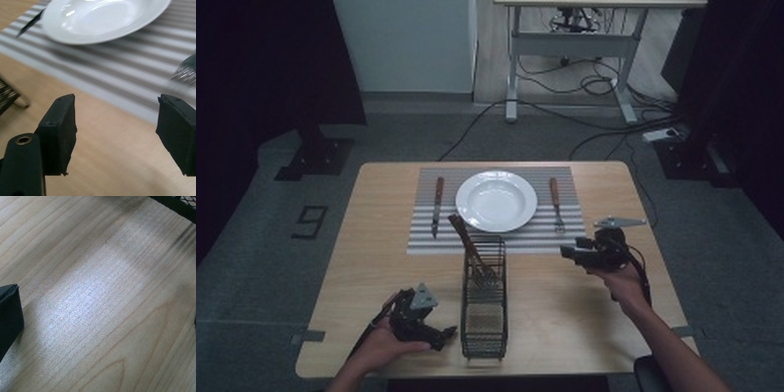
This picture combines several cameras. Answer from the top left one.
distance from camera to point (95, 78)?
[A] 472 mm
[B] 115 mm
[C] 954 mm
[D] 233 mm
[D] 233 mm
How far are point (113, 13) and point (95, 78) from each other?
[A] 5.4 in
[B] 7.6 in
[A] 5.4 in
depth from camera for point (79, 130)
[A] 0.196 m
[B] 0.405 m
[A] 0.196 m
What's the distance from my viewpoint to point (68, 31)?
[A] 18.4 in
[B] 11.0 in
[B] 11.0 in
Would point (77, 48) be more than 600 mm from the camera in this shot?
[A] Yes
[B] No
[B] No
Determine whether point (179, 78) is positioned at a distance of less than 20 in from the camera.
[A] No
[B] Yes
[B] Yes
